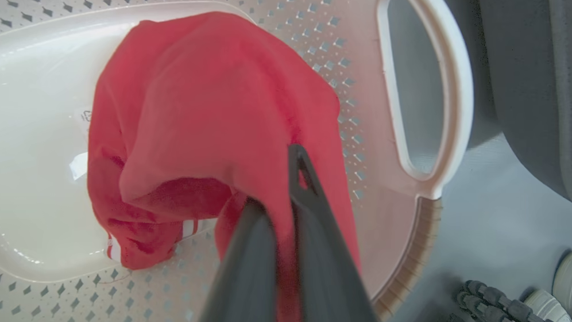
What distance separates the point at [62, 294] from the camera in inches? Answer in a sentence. The distance between the lens and the point at [62, 294] is 8.3 in.
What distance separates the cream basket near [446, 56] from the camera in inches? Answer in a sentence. The distance between the lens and the cream basket near [446, 56] is 4.1 in.
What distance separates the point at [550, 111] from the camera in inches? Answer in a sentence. The distance between the lens and the point at [550, 111] is 9.6 in.
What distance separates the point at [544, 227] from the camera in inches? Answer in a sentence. The distance between the lens and the point at [544, 227] is 21.7 in.
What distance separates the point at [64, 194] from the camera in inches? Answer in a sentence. The distance between the lens and the point at [64, 194] is 8.5 in.
